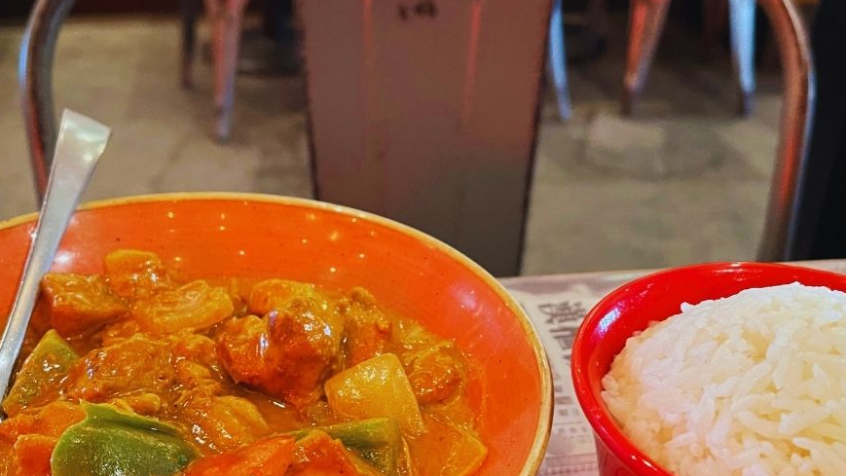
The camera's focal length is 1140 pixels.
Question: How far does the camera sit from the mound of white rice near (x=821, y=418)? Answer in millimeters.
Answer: About 324 mm.

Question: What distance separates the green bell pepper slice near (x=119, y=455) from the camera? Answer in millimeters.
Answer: Around 335 mm.

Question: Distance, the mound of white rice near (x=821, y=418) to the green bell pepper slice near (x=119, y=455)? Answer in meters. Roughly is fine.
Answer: 0.20 m

